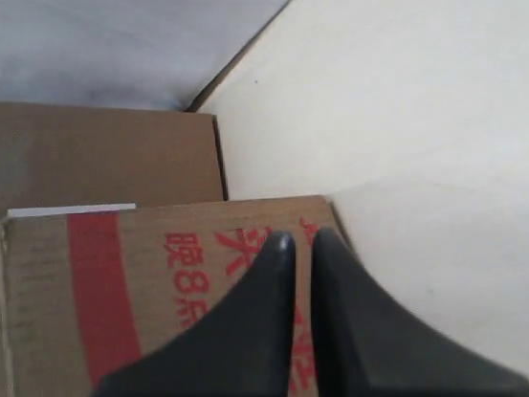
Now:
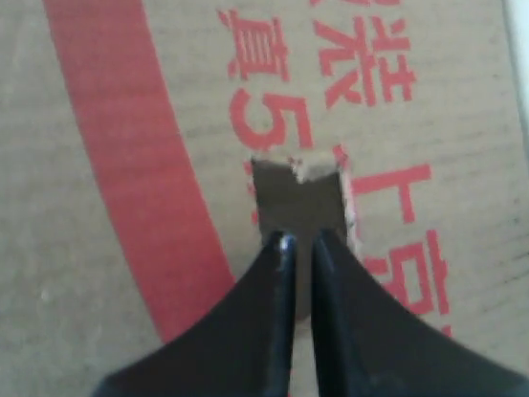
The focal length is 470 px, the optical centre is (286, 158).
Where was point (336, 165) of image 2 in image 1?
out of view
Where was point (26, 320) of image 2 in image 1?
out of view
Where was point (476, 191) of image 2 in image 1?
out of view
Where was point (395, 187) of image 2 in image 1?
out of view
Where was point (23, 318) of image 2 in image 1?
out of view
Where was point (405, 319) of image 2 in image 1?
on the gripper
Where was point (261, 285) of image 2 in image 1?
on the gripper
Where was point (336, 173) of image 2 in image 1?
out of view
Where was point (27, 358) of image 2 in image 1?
out of view
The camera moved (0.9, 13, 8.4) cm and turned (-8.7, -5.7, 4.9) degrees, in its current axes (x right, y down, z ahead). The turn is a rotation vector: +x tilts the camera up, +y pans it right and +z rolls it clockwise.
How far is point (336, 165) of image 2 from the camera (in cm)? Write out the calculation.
Match in image 1: out of view, so can't triangulate
Depth by eye ≈ 14.5 cm
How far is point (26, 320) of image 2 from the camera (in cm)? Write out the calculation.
Match in image 1: out of view, so can't triangulate
Depth by eye ≈ 10.5 cm
